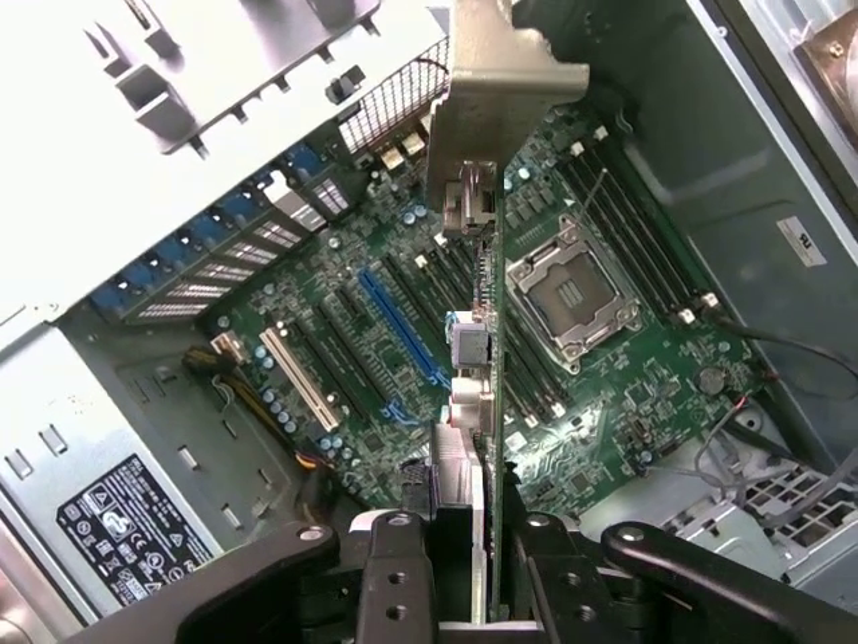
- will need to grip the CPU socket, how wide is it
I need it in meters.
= 0.078
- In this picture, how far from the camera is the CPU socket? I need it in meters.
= 0.389
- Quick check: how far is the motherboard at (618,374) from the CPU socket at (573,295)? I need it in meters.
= 0.069
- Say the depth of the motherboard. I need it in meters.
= 0.393
